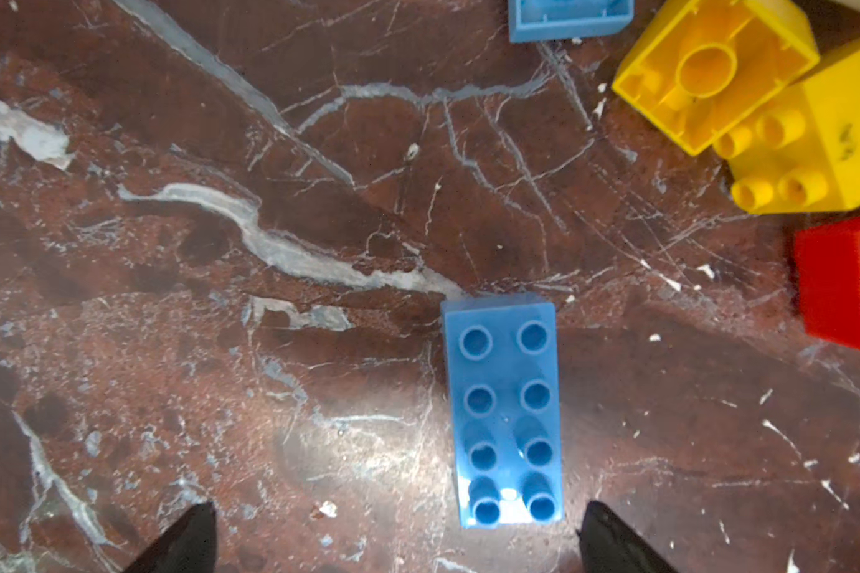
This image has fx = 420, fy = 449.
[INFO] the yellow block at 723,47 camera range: 10.4 cm.
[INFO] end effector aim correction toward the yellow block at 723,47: Right: 8.2 cm, up: 9.2 cm.
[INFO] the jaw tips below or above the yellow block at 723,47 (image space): Below.
